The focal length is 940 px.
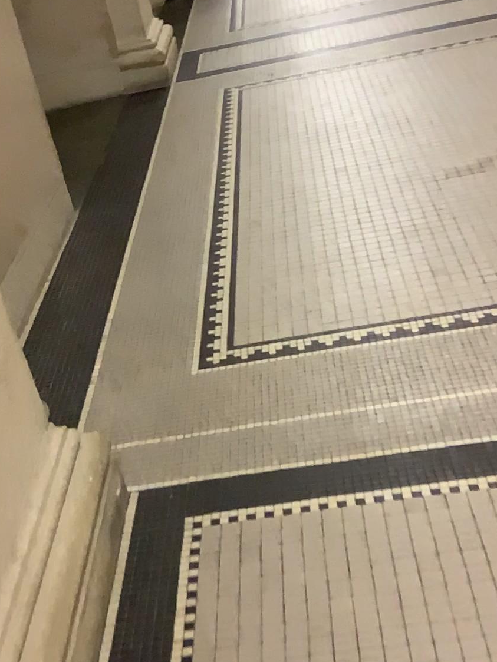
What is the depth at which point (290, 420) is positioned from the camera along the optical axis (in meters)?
2.31

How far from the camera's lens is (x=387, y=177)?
11.7ft

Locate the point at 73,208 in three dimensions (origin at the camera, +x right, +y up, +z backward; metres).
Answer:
(-0.72, 0.51, -3.86)

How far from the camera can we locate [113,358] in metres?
2.74

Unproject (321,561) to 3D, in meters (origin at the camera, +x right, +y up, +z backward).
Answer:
(0.15, -0.46, -1.87)

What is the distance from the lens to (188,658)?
1.72 metres

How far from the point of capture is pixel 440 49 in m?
4.97

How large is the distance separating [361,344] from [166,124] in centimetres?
248

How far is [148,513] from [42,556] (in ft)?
1.44

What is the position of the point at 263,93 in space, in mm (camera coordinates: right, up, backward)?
(79, 1236, -4869)

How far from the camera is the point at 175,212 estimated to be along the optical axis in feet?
12.0

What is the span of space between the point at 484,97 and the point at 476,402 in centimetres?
231

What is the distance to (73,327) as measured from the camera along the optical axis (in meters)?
2.96

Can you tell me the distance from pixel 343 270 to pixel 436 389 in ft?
2.45

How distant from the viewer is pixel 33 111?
11.2 ft

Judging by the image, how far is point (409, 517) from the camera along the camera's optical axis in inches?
76.2
